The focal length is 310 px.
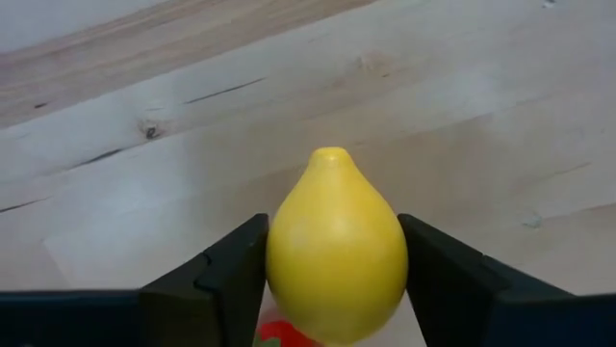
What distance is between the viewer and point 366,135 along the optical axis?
107mm

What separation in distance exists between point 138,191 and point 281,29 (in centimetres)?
7.9

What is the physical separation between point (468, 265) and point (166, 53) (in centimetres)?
10.7

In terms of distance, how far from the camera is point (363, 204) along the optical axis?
87 mm

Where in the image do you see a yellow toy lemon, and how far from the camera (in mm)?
(335, 246), 80 mm

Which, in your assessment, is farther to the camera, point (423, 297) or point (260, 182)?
point (260, 182)

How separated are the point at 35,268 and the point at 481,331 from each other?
165mm

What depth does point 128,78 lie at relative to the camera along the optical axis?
0.343 feet

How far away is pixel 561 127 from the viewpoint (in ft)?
0.336

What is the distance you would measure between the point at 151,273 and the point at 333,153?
92mm

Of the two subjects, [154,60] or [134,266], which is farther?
[134,266]

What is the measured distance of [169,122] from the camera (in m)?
0.109

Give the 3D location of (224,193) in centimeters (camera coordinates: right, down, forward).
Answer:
(-3.2, 0.6, 11.5)

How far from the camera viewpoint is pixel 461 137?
0.345 feet

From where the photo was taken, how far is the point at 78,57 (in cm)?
10.3

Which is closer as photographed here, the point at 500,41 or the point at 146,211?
the point at 500,41

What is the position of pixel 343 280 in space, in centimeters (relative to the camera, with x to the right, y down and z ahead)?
(0.8, 2.6, 7.8)

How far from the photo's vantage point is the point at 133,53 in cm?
10.2
